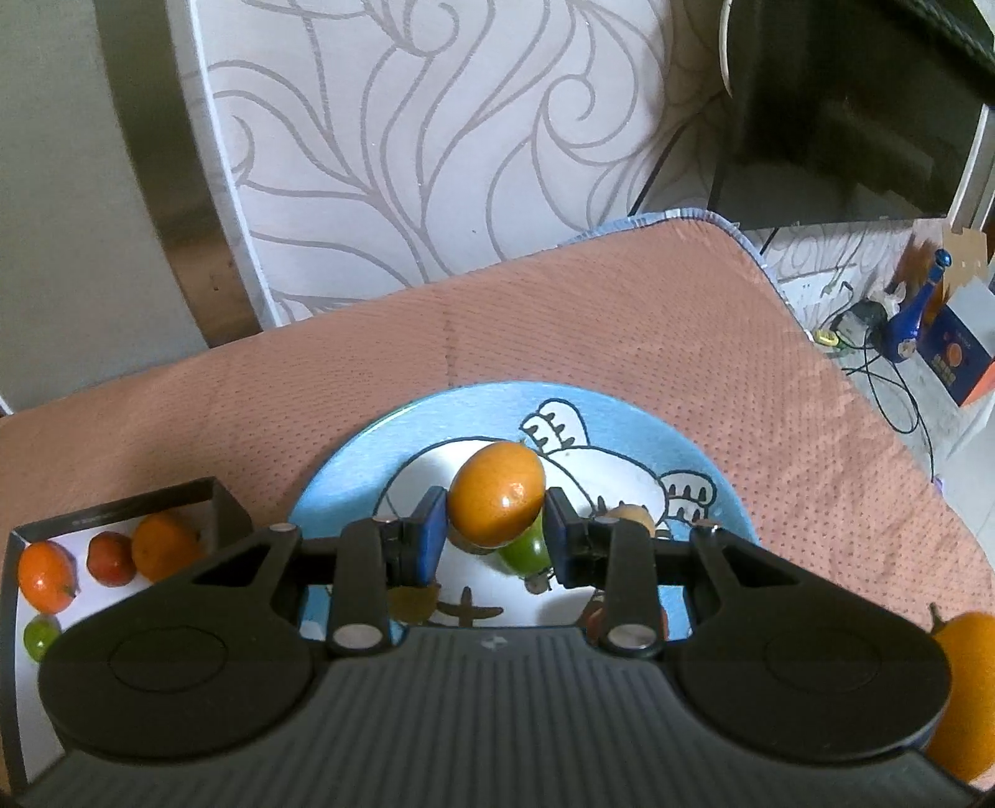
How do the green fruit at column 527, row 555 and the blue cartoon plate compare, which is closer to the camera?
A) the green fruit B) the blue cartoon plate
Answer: A
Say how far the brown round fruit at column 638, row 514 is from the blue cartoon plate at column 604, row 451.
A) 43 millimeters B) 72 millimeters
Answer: A
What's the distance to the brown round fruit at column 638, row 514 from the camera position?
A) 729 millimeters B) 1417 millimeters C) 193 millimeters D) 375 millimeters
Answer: C
